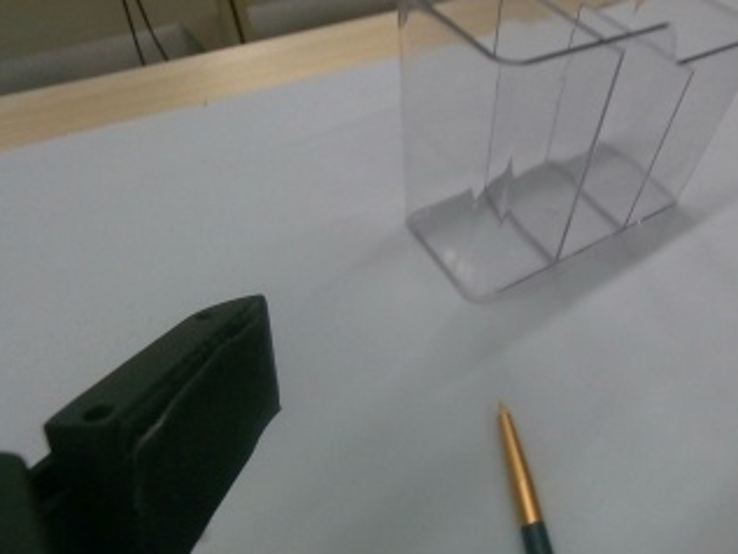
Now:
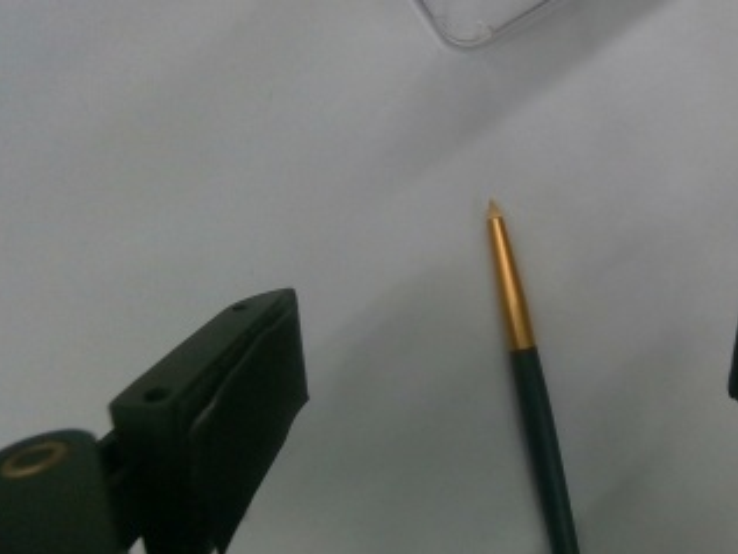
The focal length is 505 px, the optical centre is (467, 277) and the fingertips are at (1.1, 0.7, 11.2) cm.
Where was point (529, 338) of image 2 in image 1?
[537, 514]
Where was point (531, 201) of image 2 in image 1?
[533, 405]
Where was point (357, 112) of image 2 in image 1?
[397, 342]
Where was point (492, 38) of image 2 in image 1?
[499, 295]
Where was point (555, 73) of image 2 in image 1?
[546, 317]
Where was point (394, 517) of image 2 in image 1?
out of view
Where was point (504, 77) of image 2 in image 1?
[507, 320]
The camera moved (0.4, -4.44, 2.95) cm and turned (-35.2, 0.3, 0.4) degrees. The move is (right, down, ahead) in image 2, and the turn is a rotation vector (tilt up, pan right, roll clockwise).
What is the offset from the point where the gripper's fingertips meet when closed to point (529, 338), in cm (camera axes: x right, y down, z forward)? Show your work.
In image 1: (537, 514)
Lens distortion: small
With the camera's turn undone = (537, 514) rotated by (35.2, -0.3, -0.4) degrees = (529, 187)
Disparity in y = 187 - 338 = -151 px
Pixels from centre = 187 - 277 = -90 px
Depth = (focal length × move down - pixels from centre × move ahead) / disparity = (505 × (-4.44) - (-90) × 2.95) / (-151) = (-2242.2 - (-265.5)) / (-151) = -1976.7 / (-151) = 13.1 cm
Right of the camera = (x - centre x) × depth / focal length = (529 - 467) × 13.1 / 505 = 1.6 cm
Down from the camera = (y - centre y) × depth / focal length = (338 - 277) × 13.1 / 505 = 1.6 cm
From the fingertips = (right, down, depth) - fingertips = (1.6, 1.6, 13.1) - (1.1, 0.7, 11.2) = (0.5, 0.9, 1.9) cm
If I closed now, would that point be between the fingertips? maybe
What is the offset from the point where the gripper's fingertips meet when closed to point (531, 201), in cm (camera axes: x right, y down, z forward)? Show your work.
In image 1: (533, 405)
Lens distortion: small
With the camera's turn undone = (533, 405) rotated by (35.2, -0.3, -0.4) degrees = (532, 83)
Disparity in y = 83 - 201 = -118 px
Pixels from centre = 83 - 277 = -194 px
Depth = (focal length × move down - pixels from centre × move ahead) / disparity = (505 × (-4.44) - (-194) × 2.95) / (-118) = (-2242.2 - (-572.3)) / (-118) = -1669.9 / (-118) = 14.2 cm
Right of the camera = (x - centre x) × depth / focal length = (531 - 467) × 14.2 / 505 = 1.8 cm
Down from the camera = (y - centre y) × depth / focal length = (201 - 277) × 14.2 / 505 = -2.1 cm
From the fingertips = (right, down, depth) - fingertips = (1.8, -2.1, 14.2) - (1.1, 0.7, 11.2) = (0.7, -2.8, 3.0) cm
If I closed now, would that point be between the fingertips? no
